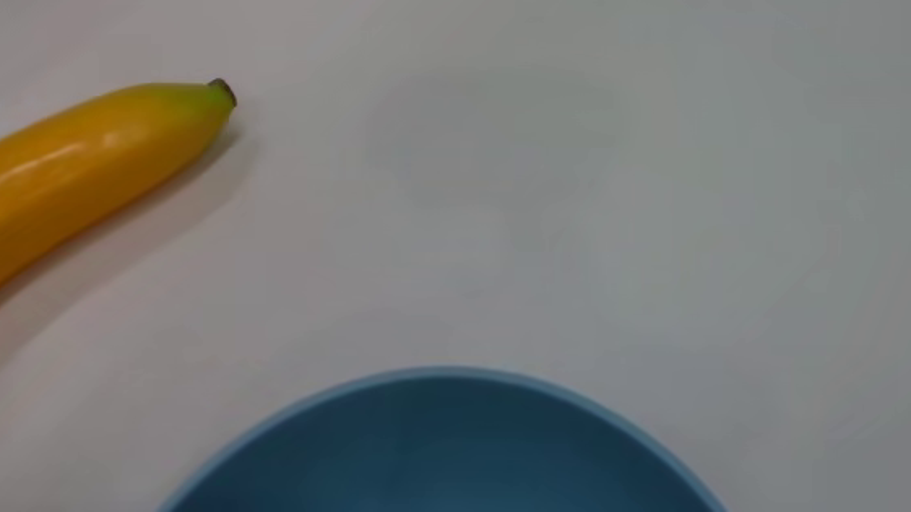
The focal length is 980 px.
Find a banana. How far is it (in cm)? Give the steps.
Pixel: (93, 161)
Edge pixels: (63, 111), (124, 207)
Apparent span = √((124 - 63)² + (207 - 111)²) = 114 px
True span ≈ 3.9 cm
Depth = focal length · true span / apparent span = 980 · 3.9 / 114 = 33.5 cm
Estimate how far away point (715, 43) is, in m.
0.420
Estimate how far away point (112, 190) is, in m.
0.337
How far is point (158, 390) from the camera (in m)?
0.305
